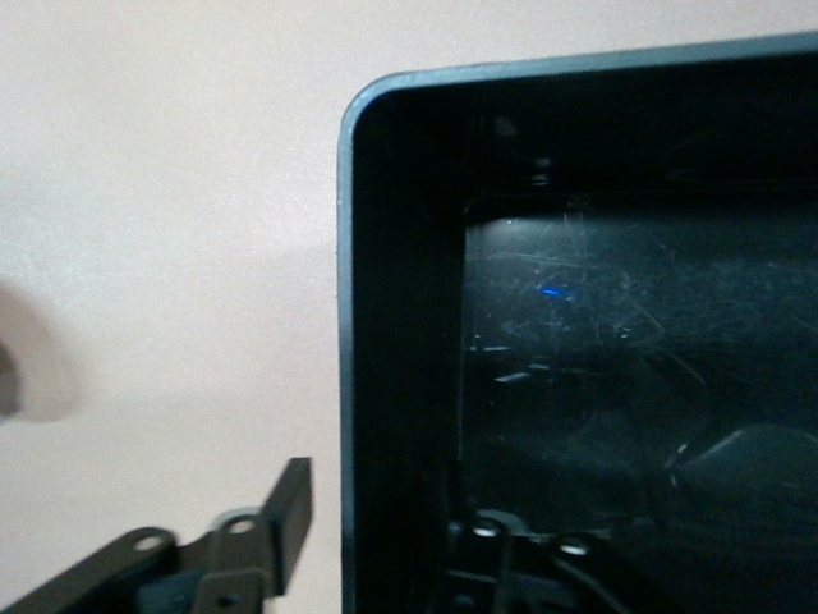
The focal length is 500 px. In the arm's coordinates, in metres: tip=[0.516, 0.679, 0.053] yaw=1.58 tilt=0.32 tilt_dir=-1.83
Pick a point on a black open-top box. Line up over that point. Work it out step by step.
Black open-top box: pixel (578, 237)
Where the gripper would land: (426, 439)
Error right in the image ≈ 0.064 m
Error up in the image ≈ 0.085 m
Image right, in the arm's axes = (cos(yaw), sin(yaw)) = (cos(1.58), sin(1.58)) = (-0.009, 1.000)
Image up, in the arm's axes = (-sin(yaw), cos(yaw)) = (-1.000, -0.009)
Move = error right × image right + error up × image up = 0.064 × (-0.009, 1.000) + 0.085 × (-1.000, -0.009) = (-0.086, 0.063) m
New position = tip + move = (0.516, 0.679) + (-0.086, 0.063) = (0.430, 0.742) m
Distance to move = √((-0.086)² + 0.063²) = 0.107 m
Lined up before moving (within 0.02 m)? 0.107 ≥ 0.02, so no
